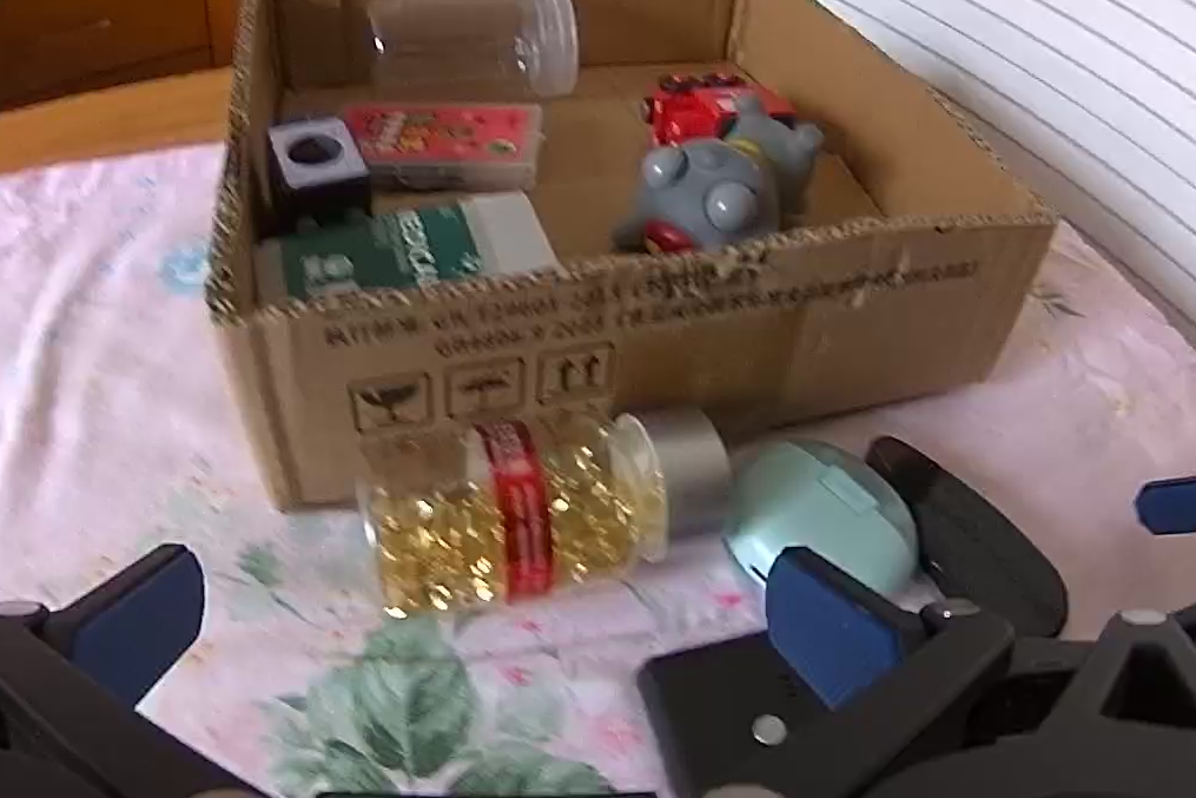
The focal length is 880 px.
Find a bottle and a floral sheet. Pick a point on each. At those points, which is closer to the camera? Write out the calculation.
Bottle: pixel (497, 509), depth: about 20.4 cm
Floral sheet: pixel (26, 419), depth: about 27.1 cm
Compare the depths: 20.4 < 27.1
Answer: bottle
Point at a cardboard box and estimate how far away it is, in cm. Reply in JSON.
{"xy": [897, 291], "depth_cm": 23.5}
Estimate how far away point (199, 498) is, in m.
0.252
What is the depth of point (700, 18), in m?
0.429
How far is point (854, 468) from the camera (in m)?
0.236
